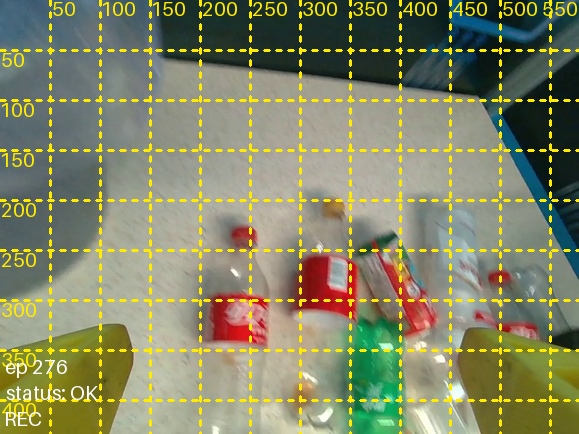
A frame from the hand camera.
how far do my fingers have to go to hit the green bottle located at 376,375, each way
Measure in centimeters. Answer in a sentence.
Your fingertips get to the green bottle located at 376,375 if you move the hand 8.5 centimetres right, 23.9 centimetres down and 18.2 centimetres forward.
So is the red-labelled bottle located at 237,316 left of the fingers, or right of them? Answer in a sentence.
In this image, the red-labelled bottle located at 237,316 sits on the gripper's left.
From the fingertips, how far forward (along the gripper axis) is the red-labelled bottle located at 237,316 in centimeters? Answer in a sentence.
In the gripper's forward direction, the gap from the tips to the red-labelled bottle located at 237,316 measures 18.2 centimetres.
